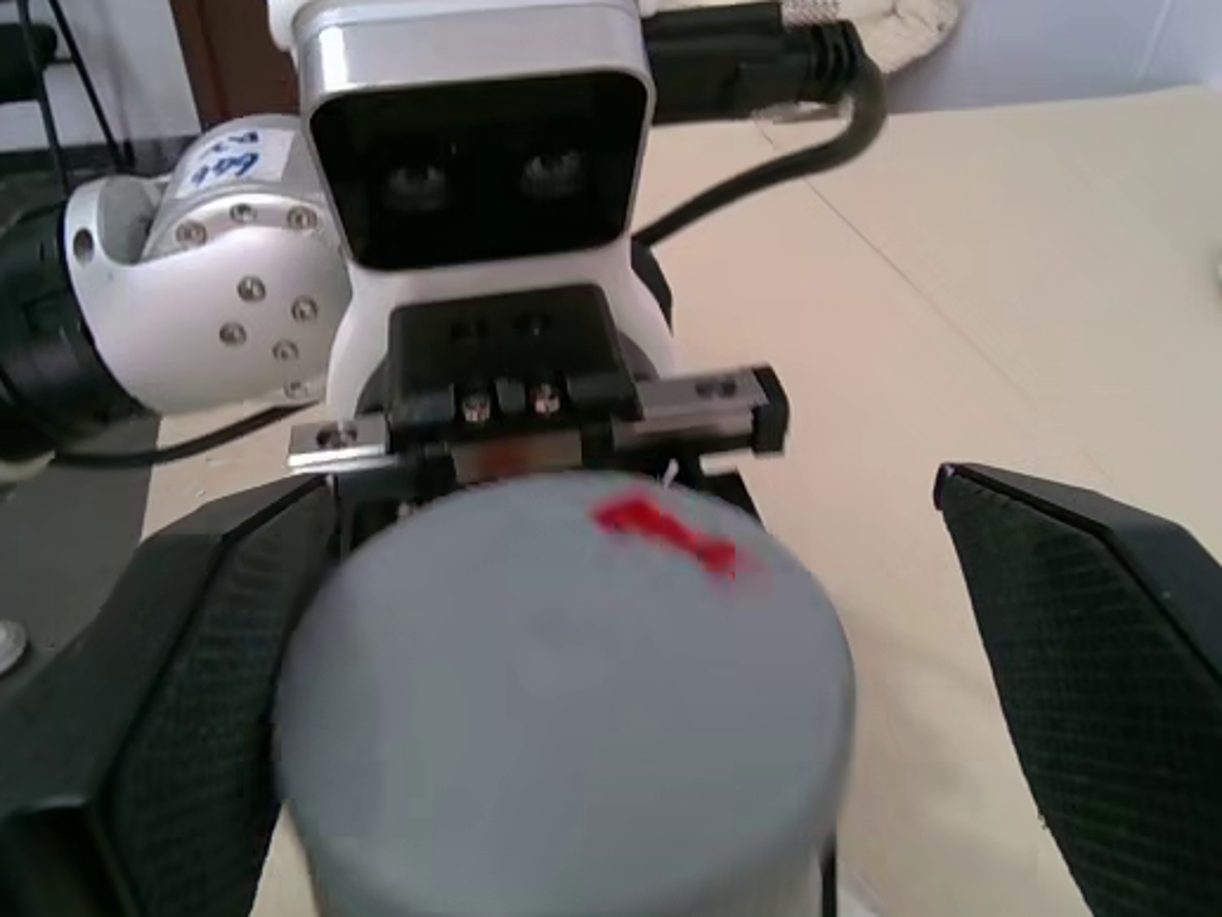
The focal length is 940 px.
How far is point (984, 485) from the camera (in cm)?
9.5
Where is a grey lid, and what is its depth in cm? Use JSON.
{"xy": [566, 738], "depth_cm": 7.1}
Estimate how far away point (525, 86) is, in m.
0.108
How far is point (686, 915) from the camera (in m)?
0.062
